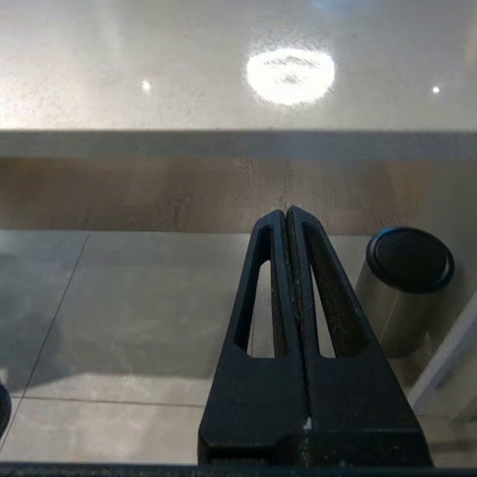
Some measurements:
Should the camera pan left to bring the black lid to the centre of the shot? No.
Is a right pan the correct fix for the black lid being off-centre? Yes.
